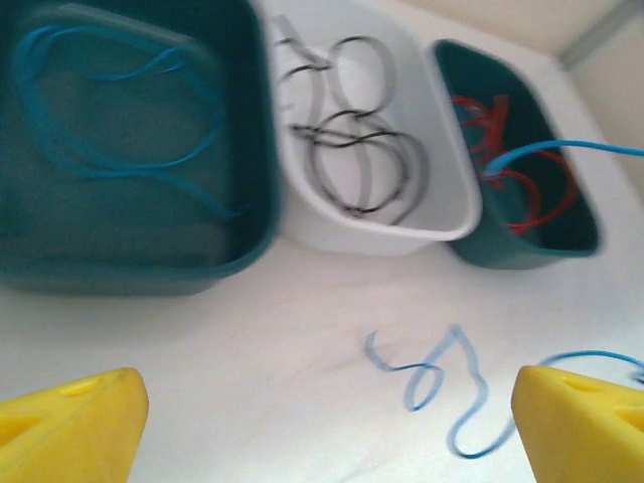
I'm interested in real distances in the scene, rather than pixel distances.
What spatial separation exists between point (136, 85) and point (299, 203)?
157 mm

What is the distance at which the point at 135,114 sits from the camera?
27.3cm

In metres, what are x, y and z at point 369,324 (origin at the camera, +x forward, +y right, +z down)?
(0.290, 0.035, 0.061)

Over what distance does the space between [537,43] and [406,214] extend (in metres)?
0.58

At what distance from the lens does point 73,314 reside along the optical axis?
208 mm

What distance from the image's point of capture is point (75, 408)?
7.2 cm

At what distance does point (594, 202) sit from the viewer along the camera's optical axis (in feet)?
1.79

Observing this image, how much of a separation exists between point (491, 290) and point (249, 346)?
0.783ft

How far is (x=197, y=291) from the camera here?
22.7cm

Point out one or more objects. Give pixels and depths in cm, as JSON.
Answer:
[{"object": "table", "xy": [252, 352], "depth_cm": 24.2}, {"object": "white tray", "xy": [302, 216], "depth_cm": 25.1}]

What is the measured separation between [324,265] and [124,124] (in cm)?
16.9

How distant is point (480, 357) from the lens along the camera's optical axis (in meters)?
0.33

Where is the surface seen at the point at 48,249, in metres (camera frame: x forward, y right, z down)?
(0.213, -0.149, 0.004)

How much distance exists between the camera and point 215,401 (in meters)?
0.22

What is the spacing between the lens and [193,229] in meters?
0.26

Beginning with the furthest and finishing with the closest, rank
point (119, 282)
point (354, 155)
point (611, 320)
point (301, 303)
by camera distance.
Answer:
point (611, 320), point (354, 155), point (301, 303), point (119, 282)

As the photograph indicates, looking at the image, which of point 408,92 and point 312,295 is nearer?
point 312,295

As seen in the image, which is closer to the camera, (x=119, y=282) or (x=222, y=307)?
(x=119, y=282)
